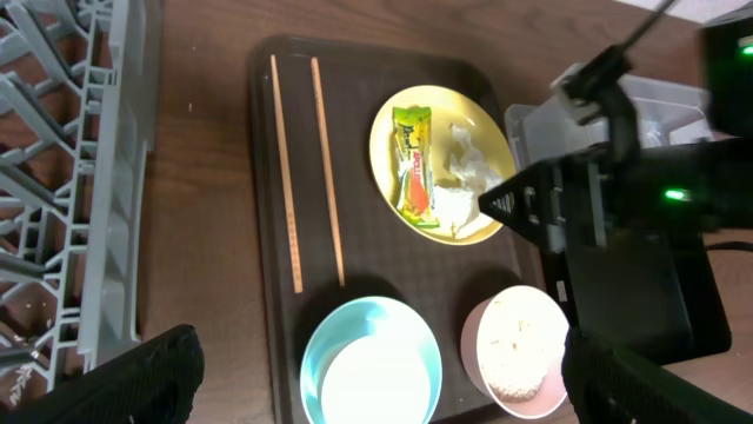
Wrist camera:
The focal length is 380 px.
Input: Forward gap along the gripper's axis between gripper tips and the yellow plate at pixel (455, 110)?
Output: 394 millimetres.
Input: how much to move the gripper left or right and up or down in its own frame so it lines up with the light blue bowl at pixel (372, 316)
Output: Left 5 millimetres; down 145 millimetres.
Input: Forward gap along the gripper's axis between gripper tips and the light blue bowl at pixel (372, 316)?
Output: 178 millimetres.
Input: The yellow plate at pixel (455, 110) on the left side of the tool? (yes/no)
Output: No.
